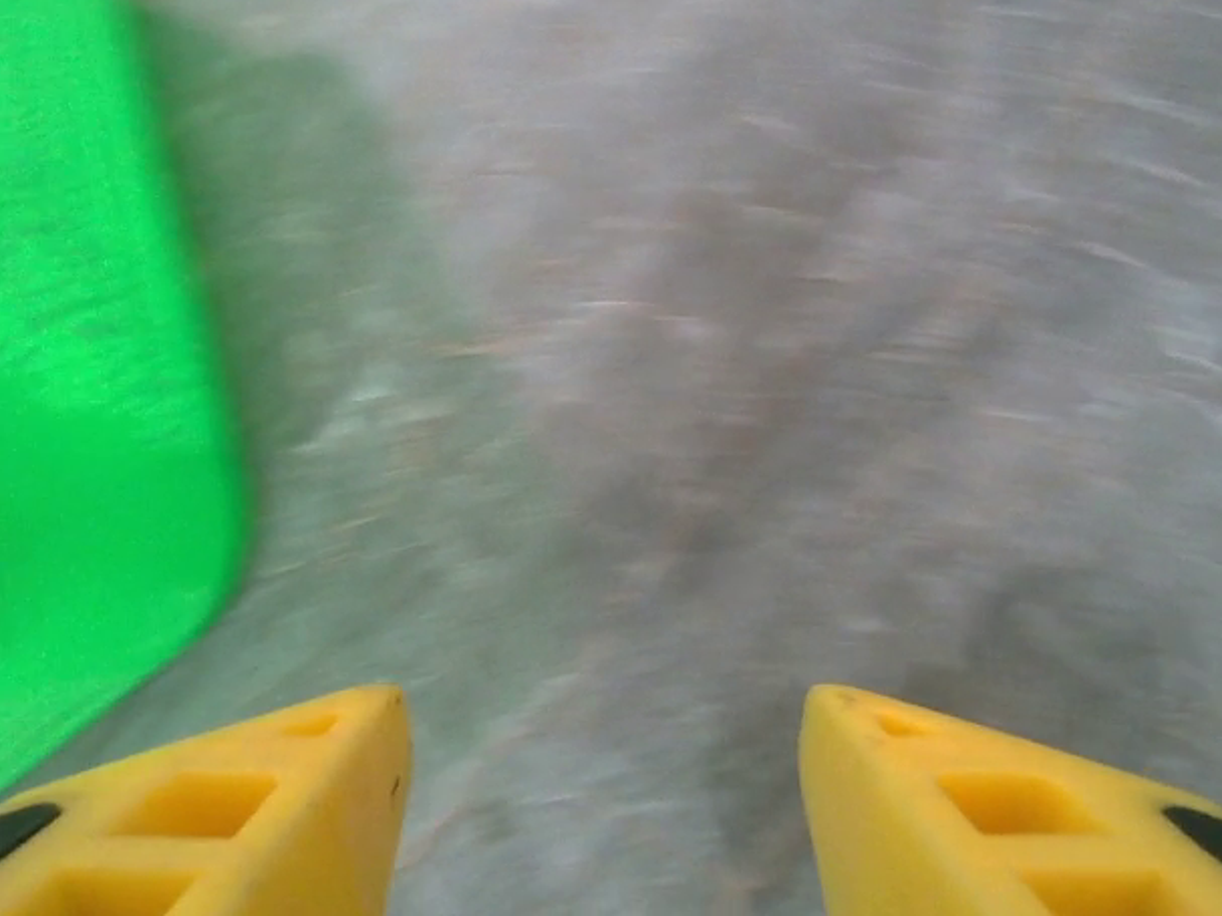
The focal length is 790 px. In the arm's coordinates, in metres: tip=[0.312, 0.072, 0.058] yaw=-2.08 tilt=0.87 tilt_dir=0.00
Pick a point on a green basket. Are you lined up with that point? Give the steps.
Green basket: pixel (97, 478)
Where the gripper would land if lowered vertically: (749, 700)
Offset right in the image ≈ -0.121 m
Offset up in the image ≈ 0.042 m
Image right, in the arm's axes = (cos(yaw), sin(yaw)) = (cos(-2.08), sin(-2.08)) = (-0.487, -0.873)
Image up, in the arm's axes = (-sin(yaw), cos(yaw)) = (0.873, -0.487)
Move = offset right × image right + offset up × image up = -0.121 × (-0.487, -0.873) + 0.042 × (0.873, -0.487) = (0.096, 0.085) m
Goal = tip + move = (0.312, 0.072) + (0.096, 0.085) = (0.408, 0.157) m
Length of the move = √(0.096² + 0.085²) = 0.128 m
Lined up (within 0.02 m)? 0.128 ≥ 0.02, so no
